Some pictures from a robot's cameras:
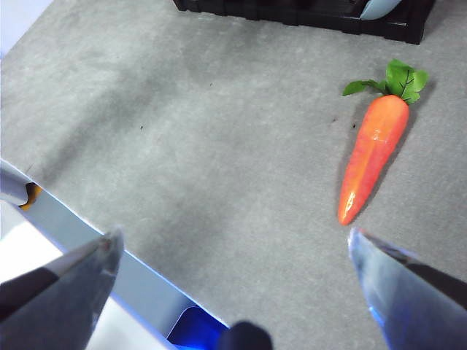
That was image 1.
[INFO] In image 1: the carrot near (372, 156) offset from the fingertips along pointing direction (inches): 8
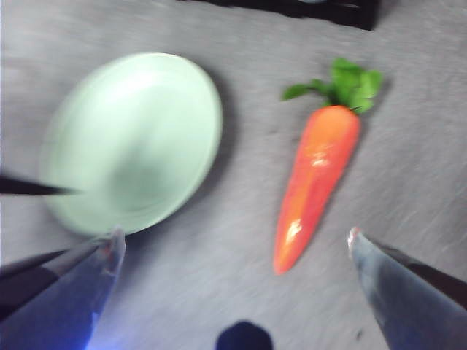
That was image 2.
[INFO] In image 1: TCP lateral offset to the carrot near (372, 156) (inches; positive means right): 5
